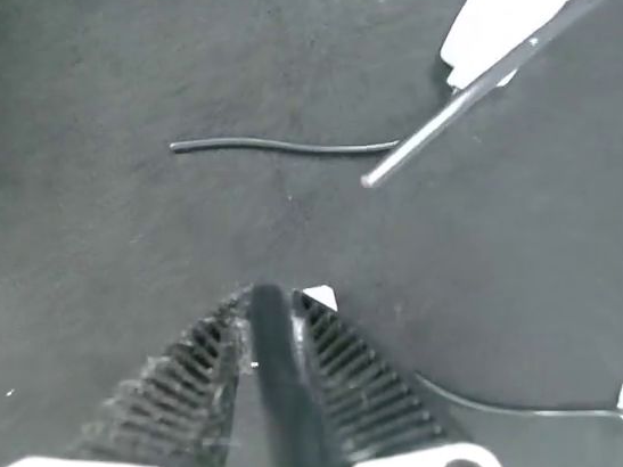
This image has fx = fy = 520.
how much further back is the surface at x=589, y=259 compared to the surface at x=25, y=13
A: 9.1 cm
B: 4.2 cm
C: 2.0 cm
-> A: 9.1 cm
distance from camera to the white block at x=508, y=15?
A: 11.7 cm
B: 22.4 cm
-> B: 22.4 cm
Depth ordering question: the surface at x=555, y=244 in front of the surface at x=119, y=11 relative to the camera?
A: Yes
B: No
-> B: No
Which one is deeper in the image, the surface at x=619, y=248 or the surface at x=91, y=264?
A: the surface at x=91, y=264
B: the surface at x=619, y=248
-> B: the surface at x=619, y=248
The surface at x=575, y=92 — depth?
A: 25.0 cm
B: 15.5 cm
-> A: 25.0 cm
